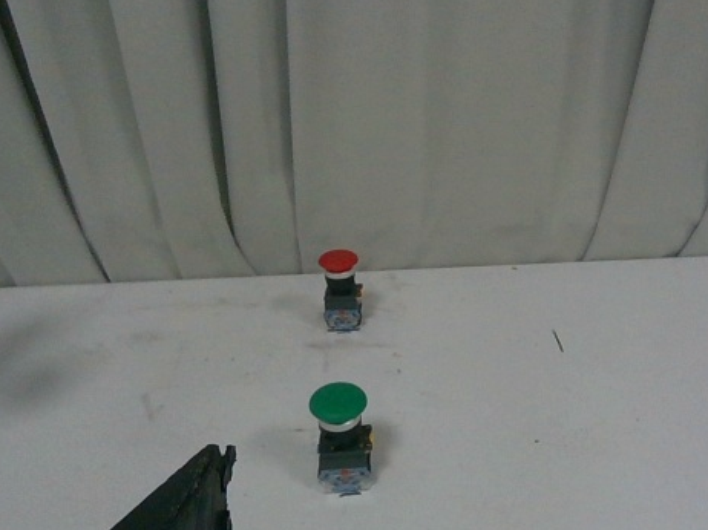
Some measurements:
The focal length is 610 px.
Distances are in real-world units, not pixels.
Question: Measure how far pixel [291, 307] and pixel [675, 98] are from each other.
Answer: 0.445 meters

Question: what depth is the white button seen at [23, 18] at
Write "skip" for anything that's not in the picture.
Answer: skip

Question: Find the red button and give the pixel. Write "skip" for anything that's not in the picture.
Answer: [340, 287]

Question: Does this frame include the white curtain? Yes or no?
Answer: Yes

